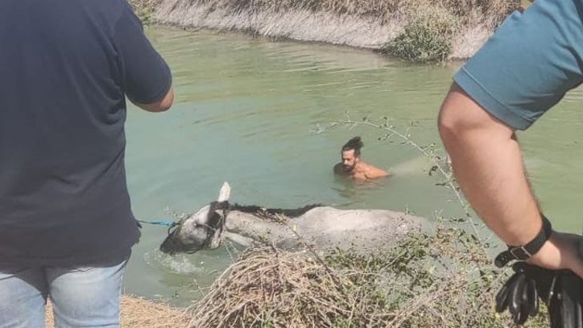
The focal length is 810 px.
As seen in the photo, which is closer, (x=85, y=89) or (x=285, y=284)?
(x=85, y=89)

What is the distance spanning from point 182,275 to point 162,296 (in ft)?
1.67

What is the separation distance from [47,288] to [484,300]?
1.84 meters

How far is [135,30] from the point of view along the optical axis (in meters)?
2.21

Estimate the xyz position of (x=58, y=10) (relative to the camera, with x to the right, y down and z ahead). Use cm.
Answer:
(-60, -39, 209)

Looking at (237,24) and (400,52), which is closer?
(400,52)

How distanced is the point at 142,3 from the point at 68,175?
63.2 ft

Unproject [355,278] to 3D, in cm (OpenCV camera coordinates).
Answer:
(29, 52, 368)

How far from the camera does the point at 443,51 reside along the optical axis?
14.2m

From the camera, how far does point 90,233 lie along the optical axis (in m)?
2.25

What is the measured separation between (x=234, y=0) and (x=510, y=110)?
18778 mm

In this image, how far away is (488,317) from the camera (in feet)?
10.9

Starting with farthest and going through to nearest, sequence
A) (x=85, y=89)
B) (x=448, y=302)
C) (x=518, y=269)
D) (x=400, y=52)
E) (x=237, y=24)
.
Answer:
(x=237, y=24)
(x=400, y=52)
(x=448, y=302)
(x=85, y=89)
(x=518, y=269)

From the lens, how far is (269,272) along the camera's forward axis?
142 inches

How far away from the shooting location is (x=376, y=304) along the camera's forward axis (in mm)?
3496

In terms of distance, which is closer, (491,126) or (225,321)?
(491,126)

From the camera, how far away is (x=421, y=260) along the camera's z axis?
378 cm

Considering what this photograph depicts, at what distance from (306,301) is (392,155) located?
6060 millimetres

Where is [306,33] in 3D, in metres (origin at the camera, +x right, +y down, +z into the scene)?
(0.32, -2.80, 17.37)

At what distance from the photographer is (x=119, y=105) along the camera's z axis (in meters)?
2.29

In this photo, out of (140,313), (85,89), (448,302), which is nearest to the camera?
(85,89)

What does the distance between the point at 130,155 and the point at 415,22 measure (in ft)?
23.3

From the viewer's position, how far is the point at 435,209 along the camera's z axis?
7.36m
